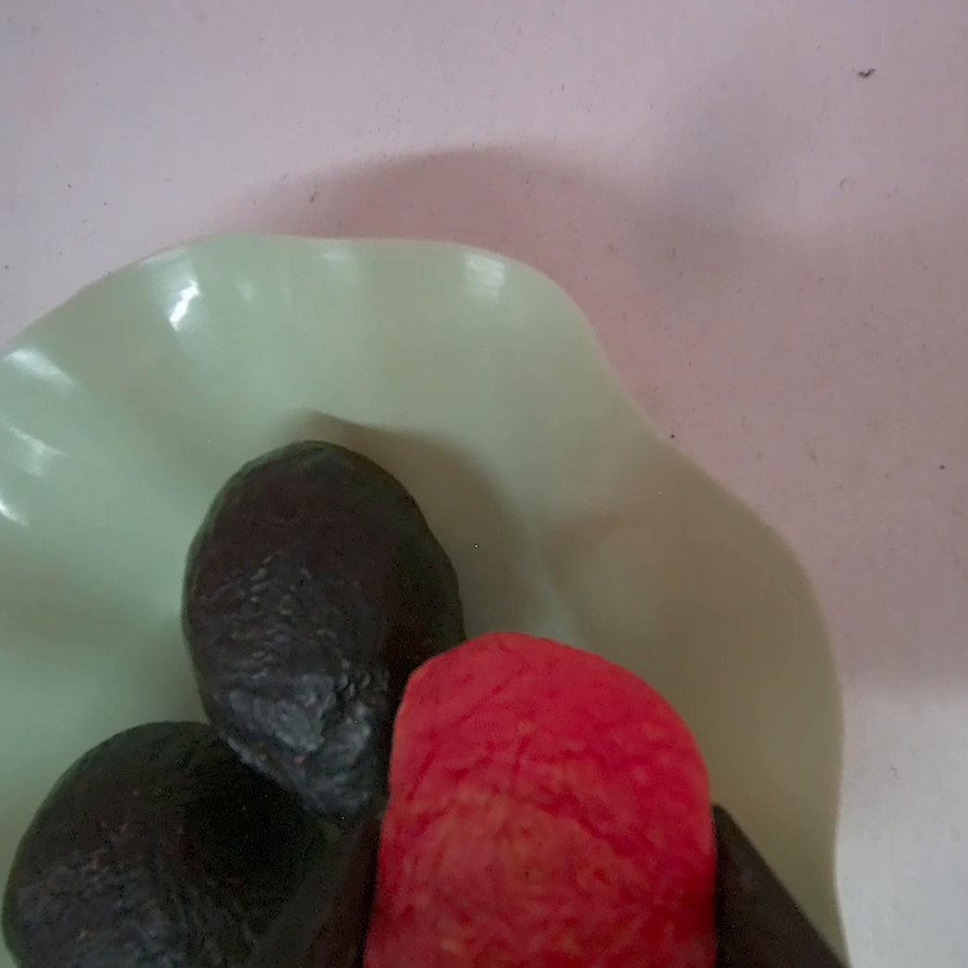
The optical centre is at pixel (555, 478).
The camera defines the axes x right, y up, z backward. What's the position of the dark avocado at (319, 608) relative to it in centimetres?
(-4.2, -2.3, -12.5)

